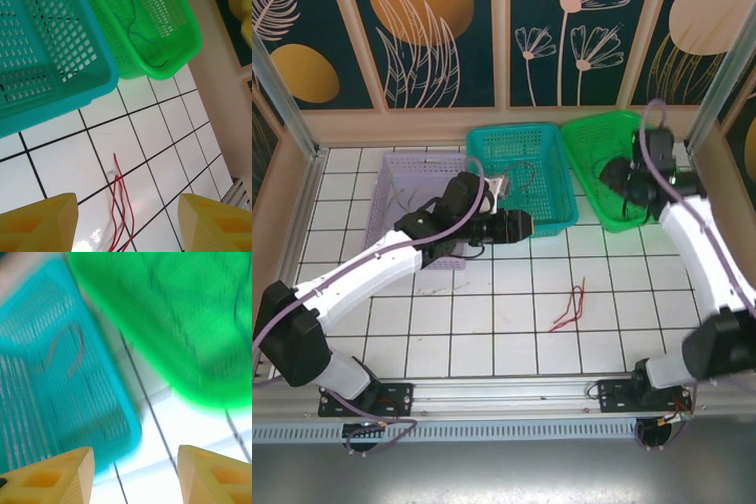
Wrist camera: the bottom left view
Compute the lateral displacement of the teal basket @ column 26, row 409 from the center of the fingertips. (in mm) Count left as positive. 213
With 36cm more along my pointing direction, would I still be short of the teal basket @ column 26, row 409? No.
